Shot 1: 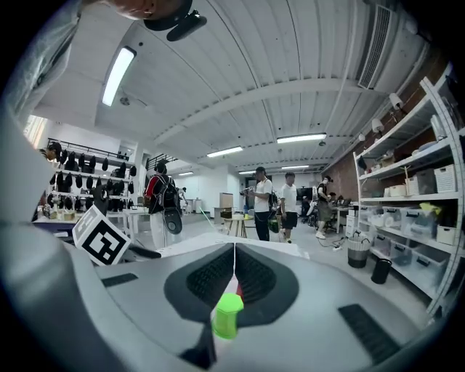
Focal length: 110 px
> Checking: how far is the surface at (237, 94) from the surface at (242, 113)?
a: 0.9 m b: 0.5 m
b
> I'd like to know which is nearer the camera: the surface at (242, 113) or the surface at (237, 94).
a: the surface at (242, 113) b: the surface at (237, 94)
b
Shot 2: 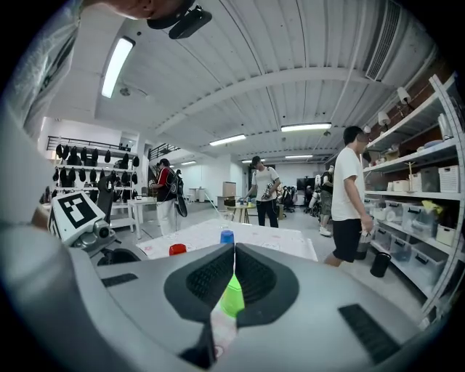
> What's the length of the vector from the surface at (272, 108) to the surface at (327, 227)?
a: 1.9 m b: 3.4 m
b
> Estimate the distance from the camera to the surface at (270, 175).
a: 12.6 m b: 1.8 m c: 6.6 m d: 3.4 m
b
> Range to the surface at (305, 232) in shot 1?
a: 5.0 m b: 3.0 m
b
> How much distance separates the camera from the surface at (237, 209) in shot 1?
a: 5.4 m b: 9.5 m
a
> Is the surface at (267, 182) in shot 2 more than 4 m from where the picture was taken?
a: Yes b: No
b
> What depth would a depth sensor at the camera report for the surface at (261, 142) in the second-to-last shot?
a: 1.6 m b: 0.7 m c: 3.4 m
c
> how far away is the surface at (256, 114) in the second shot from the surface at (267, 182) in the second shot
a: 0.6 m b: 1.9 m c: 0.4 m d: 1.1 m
b
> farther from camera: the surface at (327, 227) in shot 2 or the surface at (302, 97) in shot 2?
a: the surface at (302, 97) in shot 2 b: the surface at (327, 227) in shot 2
b
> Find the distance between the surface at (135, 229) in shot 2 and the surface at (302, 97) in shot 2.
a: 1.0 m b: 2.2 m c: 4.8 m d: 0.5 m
c
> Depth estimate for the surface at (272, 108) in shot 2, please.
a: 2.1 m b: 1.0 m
a
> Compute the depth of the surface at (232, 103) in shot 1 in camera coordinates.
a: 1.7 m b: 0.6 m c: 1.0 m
a
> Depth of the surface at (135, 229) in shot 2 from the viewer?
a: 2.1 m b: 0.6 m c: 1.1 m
a
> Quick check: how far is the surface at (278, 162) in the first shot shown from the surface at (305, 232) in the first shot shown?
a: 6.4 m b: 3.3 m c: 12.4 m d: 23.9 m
b
